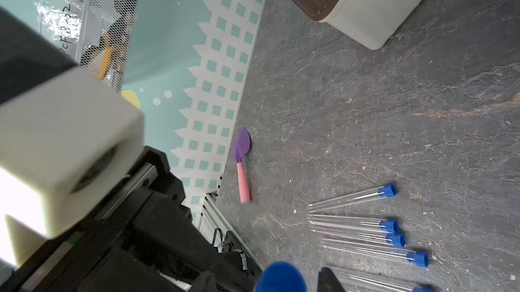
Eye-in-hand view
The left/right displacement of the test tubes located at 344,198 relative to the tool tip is 0.13 m right.
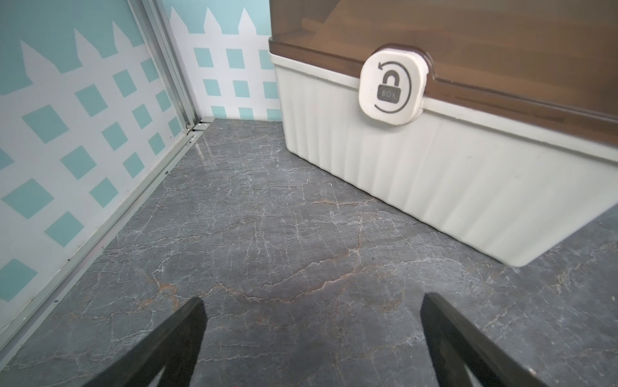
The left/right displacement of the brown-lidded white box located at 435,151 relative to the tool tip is 0.10 m right.
